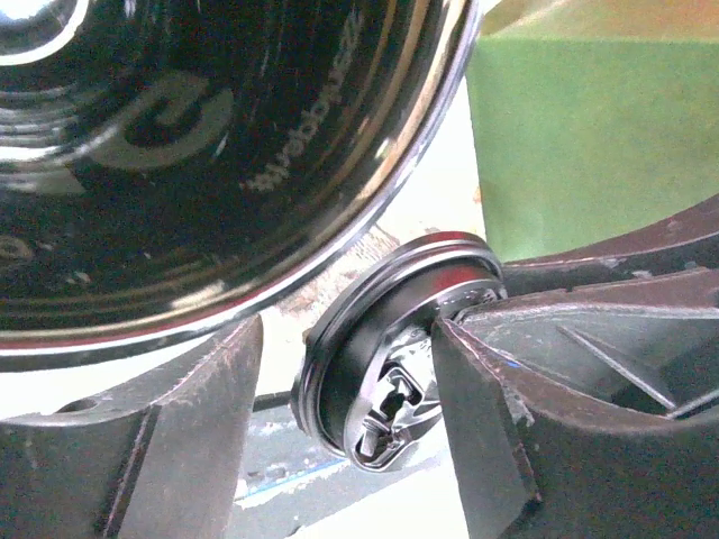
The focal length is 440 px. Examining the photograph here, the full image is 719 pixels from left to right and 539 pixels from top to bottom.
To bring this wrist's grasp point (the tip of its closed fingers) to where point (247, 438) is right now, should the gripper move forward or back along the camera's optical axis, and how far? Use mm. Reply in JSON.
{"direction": "forward", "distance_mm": 110}

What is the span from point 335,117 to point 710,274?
134mm

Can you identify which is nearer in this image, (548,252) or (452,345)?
(452,345)

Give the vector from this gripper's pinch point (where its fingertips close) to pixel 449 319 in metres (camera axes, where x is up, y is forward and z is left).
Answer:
(0.003, -0.009, -0.033)

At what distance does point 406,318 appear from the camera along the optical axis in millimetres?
125

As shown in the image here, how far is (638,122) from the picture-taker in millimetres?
194

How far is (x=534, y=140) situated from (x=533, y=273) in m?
0.112

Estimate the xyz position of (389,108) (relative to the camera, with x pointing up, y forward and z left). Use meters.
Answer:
(0.024, 0.063, -0.006)

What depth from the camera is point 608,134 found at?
0.209 meters

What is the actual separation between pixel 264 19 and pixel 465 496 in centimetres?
11.6

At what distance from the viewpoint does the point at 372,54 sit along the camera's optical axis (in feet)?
0.216

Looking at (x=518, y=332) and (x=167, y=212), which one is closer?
(x=167, y=212)

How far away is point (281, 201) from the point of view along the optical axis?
64 mm

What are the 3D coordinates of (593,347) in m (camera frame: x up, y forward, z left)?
(-0.023, 0.139, -0.077)

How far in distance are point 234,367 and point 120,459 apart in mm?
58

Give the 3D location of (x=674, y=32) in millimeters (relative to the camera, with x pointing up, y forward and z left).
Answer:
(92, 166, -123)

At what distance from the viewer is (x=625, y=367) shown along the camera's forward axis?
0.139 metres

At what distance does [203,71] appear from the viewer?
9.0cm

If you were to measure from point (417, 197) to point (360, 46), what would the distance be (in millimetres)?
218

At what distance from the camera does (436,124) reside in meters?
0.062

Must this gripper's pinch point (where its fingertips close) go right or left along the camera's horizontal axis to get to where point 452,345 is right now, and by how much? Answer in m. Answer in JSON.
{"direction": "right", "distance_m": 0.030}

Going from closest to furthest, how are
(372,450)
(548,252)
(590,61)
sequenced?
1. (372,450)
2. (590,61)
3. (548,252)

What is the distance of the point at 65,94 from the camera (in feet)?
0.315

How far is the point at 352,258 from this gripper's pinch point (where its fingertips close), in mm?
115

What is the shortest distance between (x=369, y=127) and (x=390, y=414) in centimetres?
10.3

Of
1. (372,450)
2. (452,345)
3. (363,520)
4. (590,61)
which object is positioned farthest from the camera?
(363,520)

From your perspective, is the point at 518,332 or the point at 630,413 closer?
the point at 630,413
